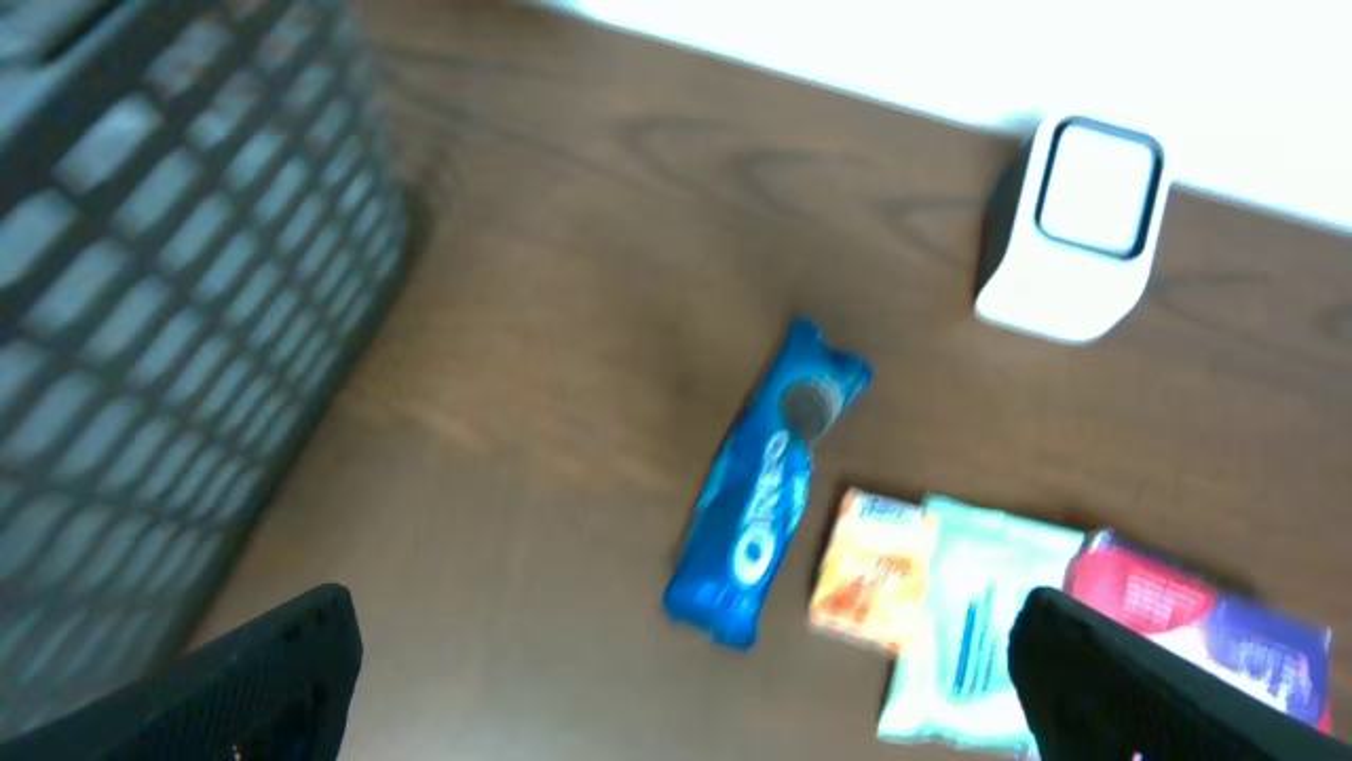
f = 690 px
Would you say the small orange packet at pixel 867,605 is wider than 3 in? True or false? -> false
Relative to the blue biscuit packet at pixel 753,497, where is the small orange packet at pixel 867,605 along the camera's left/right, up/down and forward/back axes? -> right by 2.3 in, then down by 2.1 in, then back by 0.7 in
